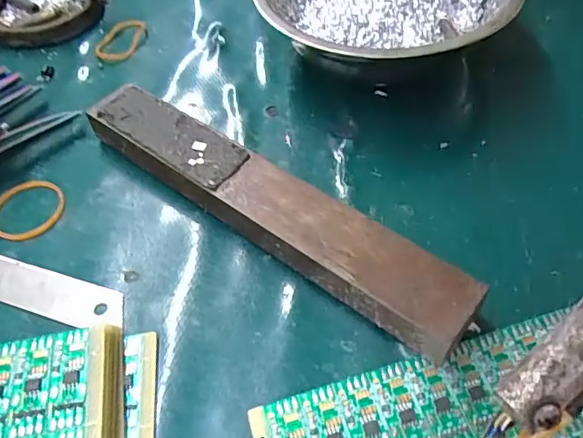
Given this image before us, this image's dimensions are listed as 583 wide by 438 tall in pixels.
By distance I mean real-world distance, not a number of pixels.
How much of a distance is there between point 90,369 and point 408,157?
157 mm

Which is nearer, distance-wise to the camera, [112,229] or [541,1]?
[112,229]

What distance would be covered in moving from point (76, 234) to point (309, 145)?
0.363 ft

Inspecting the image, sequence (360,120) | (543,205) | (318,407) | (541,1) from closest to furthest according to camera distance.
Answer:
(318,407), (543,205), (360,120), (541,1)

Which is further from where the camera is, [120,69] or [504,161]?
[120,69]

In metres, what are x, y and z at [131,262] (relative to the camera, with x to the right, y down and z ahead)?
(-0.065, 0.018, 0.212)

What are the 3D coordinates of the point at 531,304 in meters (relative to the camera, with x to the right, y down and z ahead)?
(0.086, 0.031, 0.188)

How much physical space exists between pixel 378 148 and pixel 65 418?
0.546 feet

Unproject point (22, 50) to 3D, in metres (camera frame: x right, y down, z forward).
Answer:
(-0.160, -0.100, 0.311)

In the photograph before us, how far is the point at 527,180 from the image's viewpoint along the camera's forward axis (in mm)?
223

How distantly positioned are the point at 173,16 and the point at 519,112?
0.693 ft

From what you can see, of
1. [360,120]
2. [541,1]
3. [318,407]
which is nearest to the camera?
[318,407]

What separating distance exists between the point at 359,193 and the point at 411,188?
0.022 metres

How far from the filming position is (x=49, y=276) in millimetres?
209

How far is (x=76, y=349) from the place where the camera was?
17.4 centimetres

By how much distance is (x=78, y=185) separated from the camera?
0.239 meters

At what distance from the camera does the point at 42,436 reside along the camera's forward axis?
6.21 inches

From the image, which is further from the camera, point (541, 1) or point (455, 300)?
point (541, 1)

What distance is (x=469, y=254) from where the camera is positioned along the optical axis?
0.666 ft

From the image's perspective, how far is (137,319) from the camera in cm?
19.5

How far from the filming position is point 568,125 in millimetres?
246

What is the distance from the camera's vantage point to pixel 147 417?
172mm

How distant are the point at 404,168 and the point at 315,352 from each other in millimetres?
95
